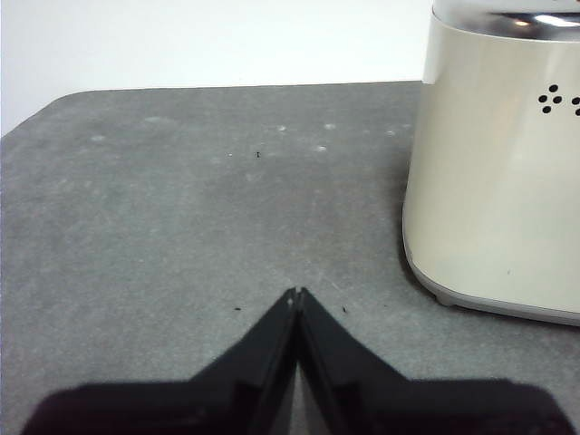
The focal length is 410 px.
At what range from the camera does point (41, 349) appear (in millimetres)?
253

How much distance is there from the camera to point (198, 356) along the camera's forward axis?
9.63 inches

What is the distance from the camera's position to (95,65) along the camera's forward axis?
2.224ft

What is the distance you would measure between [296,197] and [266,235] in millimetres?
66

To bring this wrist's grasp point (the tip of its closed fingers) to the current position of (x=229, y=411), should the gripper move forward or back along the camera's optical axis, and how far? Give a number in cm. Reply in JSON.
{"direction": "back", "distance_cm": 8.0}

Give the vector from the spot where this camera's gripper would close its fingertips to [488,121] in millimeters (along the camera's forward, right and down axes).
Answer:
(61, 90, -72)

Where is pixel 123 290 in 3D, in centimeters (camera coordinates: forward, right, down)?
(29.4, -12.3, 5.2)

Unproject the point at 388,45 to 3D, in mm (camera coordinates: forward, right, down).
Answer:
(672, 149, -280)

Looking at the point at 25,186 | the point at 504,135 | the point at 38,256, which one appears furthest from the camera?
the point at 25,186

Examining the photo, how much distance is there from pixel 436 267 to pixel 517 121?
0.101 m

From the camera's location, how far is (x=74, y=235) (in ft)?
1.155

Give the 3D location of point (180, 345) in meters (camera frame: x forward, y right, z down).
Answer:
(0.252, -0.071, 0.078)

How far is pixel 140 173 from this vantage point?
445mm

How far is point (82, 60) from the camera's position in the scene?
67.2cm

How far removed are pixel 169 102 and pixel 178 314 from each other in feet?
1.490

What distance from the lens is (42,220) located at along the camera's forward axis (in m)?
0.373

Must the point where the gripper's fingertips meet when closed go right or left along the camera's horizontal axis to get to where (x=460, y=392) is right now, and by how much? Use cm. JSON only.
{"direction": "right", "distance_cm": 2.2}

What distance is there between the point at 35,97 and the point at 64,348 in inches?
24.04

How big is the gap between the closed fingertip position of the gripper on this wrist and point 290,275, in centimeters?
17.0

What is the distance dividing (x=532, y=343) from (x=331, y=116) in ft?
1.319

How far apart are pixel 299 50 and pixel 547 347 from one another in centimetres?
57.1

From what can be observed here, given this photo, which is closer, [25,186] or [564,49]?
[564,49]

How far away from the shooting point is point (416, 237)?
0.881 feet

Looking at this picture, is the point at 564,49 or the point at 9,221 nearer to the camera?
the point at 564,49

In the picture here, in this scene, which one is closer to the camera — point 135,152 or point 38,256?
point 38,256

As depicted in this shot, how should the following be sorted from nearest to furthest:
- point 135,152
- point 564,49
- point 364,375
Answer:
point 364,375
point 564,49
point 135,152

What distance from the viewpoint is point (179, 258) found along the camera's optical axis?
322 millimetres
